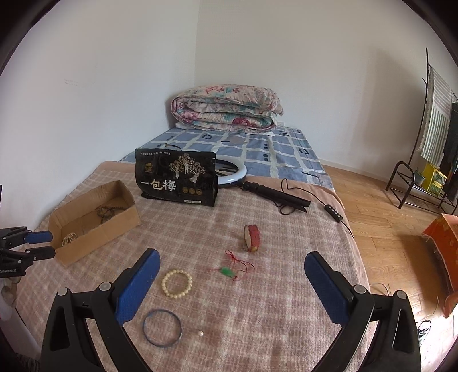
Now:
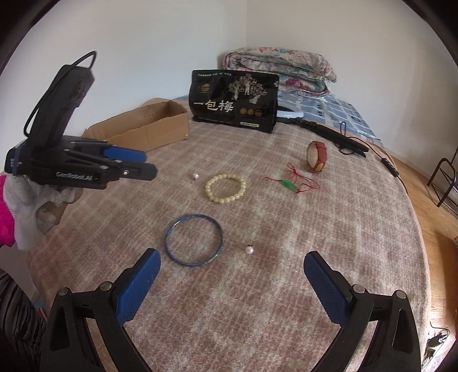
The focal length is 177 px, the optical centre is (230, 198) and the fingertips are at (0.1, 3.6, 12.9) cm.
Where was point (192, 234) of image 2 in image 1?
[160, 324]
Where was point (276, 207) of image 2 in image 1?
[217, 296]
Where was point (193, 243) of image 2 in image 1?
[162, 331]
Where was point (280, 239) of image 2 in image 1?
[221, 323]
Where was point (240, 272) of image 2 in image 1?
[197, 348]
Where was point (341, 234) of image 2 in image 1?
[272, 308]
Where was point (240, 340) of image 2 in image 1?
out of view
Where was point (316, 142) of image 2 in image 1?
[250, 226]
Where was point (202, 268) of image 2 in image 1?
[172, 347]
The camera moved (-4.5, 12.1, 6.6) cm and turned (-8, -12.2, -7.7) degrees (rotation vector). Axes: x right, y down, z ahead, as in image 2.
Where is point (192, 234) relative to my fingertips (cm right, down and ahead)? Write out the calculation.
Same point in image 1: (160, 324)
Lens distortion: too large to triangulate
Estimated depth ≈ 20.5 cm
Right of the camera ≈ -4.5 cm
Down from the camera ≈ 4.3 cm
From the fingertips = (right, down, depth) − fingertips = (-4.5, 4.3, 20.5) − (0.1, 3.6, 12.9) = (-4.6, 0.7, 7.6) cm
Between the fingers? no
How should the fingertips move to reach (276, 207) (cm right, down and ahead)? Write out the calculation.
Same point in image 1: (217, 296)
Lens distortion: too large to triangulate
Estimated depth ≈ 23.5 cm
Right of the camera = (x − centre x) × depth / focal length = (276 − 230) × 23.5 / 177 = 6.1 cm
Down from the camera = (y − centre y) × depth / focal length = (207 − 198) × 23.5 / 177 = 1.2 cm
From the fingertips = (right, down, depth) − fingertips = (6.1, 1.2, 23.5) − (0.1, 3.6, 12.9) = (6.0, -2.4, 10.6) cm
Between the fingers? no
